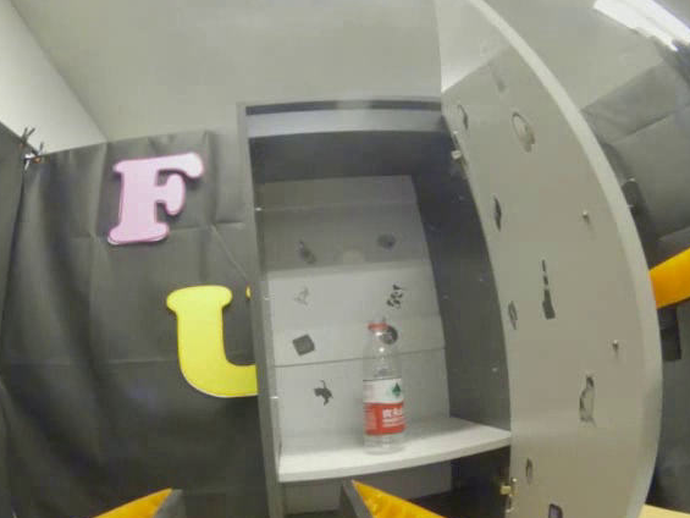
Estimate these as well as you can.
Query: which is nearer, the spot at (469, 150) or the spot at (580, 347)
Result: spot at (580, 347)
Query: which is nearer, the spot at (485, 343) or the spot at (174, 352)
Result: spot at (485, 343)
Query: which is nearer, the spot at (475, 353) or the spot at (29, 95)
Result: spot at (475, 353)
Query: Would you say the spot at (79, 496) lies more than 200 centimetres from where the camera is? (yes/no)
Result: No.
